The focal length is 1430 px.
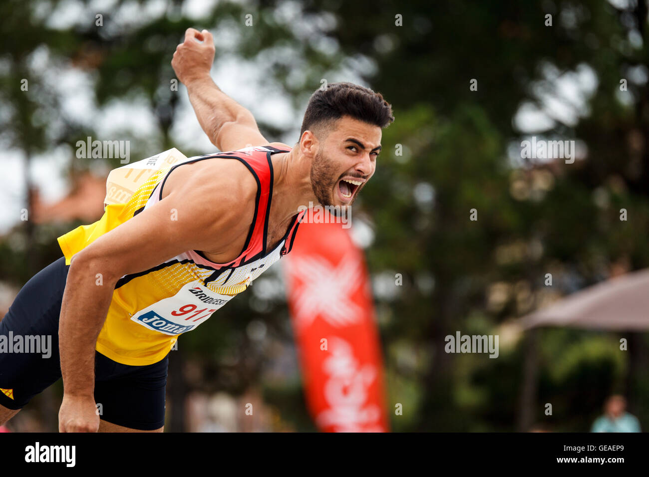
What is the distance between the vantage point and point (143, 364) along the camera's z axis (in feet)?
19.2

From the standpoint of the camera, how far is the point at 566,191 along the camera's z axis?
1028 inches

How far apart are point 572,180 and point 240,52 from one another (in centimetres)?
737

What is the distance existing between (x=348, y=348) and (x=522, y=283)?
10513 millimetres

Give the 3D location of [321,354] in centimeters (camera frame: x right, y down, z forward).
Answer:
(-4, 162, 2000)

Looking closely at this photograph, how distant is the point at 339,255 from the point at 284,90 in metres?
5.08

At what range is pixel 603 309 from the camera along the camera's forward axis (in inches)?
606

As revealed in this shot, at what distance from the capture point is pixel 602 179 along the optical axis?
2786 centimetres

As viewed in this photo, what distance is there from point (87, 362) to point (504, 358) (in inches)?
967

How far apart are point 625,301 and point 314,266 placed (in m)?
6.03

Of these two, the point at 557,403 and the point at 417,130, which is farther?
the point at 557,403

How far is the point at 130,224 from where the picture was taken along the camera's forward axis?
4391 millimetres

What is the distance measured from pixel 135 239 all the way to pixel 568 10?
23354 millimetres

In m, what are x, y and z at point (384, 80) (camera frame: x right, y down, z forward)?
(1.17, -3.09, 27.92)

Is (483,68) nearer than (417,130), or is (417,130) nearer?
(417,130)

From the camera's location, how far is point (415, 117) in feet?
75.3

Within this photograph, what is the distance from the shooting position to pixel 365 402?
19.9 m

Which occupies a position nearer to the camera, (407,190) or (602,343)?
(407,190)

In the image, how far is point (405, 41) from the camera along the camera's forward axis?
2866cm

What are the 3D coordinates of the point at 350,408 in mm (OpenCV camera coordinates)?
(364, 2368, 19859)

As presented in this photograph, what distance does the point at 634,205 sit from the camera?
2583 centimetres
